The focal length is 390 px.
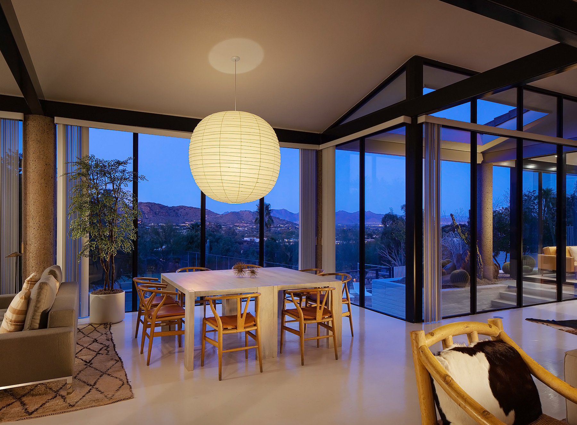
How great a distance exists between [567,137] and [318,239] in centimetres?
447

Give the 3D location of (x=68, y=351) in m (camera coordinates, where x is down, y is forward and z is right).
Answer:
(1.09, 3.06, -1.72)

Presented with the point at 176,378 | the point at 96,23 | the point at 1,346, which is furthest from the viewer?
the point at 96,23

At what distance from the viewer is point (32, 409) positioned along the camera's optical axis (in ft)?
9.30

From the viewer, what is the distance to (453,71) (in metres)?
5.49

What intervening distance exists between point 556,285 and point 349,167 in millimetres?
3935

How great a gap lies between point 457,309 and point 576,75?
383 cm

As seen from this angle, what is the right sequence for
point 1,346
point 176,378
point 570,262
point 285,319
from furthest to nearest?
point 570,262 → point 285,319 → point 176,378 → point 1,346

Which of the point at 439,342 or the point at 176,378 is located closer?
the point at 176,378

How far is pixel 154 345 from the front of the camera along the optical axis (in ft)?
14.3

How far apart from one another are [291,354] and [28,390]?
235 centimetres

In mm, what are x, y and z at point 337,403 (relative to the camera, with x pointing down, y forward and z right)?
(1448, 2963, 368)

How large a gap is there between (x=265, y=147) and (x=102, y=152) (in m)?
3.41

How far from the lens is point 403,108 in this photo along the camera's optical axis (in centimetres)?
535

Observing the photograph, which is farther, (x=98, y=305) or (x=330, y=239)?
(x=330, y=239)

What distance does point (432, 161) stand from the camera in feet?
17.5

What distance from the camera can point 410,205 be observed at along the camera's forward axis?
211 inches

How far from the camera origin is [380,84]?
5.98 metres

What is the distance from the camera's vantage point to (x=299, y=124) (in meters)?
6.98

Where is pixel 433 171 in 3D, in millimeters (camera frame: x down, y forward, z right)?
(-561, 5320, 1976)

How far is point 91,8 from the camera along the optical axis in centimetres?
398

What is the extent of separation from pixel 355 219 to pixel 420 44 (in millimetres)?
2813

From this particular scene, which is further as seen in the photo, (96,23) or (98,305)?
(98,305)
